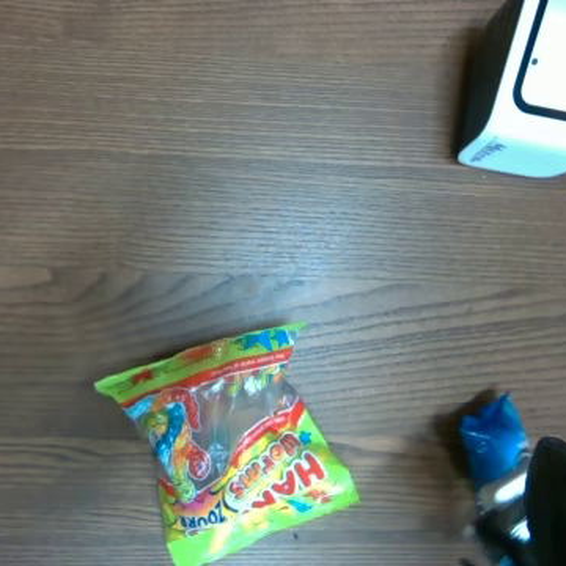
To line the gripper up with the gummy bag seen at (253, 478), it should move 2 mm right and 205 mm down.
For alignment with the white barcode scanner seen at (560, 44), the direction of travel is right.
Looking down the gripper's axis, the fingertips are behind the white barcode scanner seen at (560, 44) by 303 mm.
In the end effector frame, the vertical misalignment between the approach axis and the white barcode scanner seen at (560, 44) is 68 mm up.
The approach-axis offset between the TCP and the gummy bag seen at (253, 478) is 188 mm.
